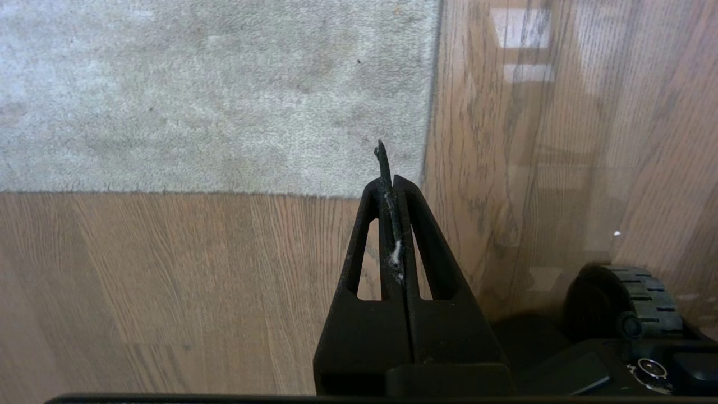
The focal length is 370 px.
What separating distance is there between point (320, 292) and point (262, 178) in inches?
7.92

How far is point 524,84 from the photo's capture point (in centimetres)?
42.9

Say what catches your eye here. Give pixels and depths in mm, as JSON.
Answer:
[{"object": "wheel", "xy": [622, 298], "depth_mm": 438}]

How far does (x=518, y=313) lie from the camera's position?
572 millimetres

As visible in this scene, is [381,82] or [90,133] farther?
[90,133]

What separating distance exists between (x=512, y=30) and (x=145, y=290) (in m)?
0.639

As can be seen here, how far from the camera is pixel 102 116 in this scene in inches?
17.65

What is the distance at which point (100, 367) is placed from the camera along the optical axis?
67.1cm

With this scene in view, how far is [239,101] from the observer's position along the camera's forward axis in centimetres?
43.3

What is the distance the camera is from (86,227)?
53.4cm

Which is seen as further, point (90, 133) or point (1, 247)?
point (1, 247)

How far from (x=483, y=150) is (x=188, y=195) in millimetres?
398

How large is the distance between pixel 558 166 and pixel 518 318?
0.247 meters

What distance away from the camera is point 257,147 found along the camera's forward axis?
45.5cm

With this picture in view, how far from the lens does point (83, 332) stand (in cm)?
63.5

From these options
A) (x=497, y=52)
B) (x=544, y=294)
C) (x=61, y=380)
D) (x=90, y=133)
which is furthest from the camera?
(x=61, y=380)

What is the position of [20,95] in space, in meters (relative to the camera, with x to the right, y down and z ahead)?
(-0.417, -0.139, 0.442)

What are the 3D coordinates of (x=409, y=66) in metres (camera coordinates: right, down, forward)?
(0.056, -0.161, 0.411)
